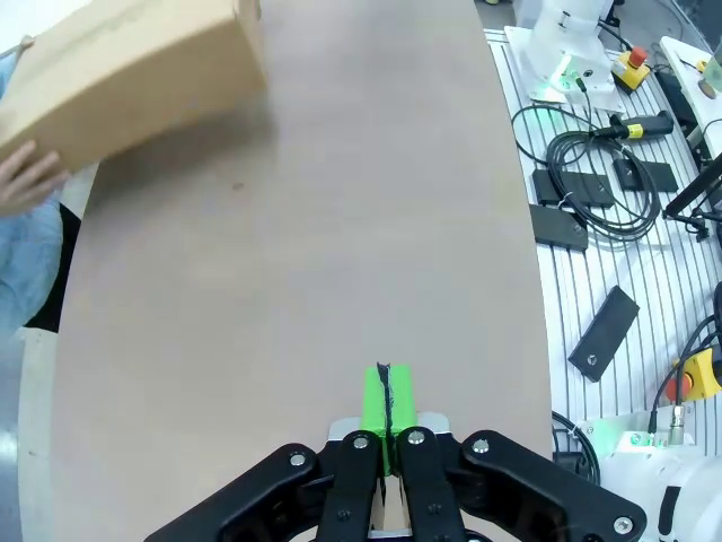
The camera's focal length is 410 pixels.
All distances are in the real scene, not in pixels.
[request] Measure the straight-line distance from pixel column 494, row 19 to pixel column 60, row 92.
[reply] About 2345 mm apart.
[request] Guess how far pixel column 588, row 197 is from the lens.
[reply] The camera is 616 mm from pixel column 588, row 197.
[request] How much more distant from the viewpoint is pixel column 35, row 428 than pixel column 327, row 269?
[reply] by 778 mm
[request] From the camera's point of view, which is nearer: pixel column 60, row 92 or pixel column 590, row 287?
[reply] Pixel column 60, row 92, I think.
